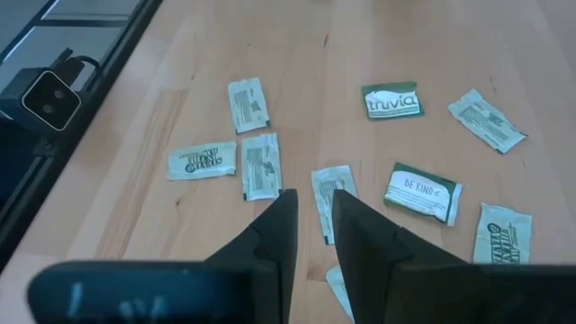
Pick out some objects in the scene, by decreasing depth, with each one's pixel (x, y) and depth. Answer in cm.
green sweetener packet: [394, 100], 27.4 cm
green sweetener packet: [477, 115], 26.1 cm
black depth camera: [40, 100], 25.5 cm
black metal frame: [16, 216], 24.6 cm
green sweetener packet: [423, 193], 22.6 cm
green sweetener packet: [504, 235], 20.7 cm

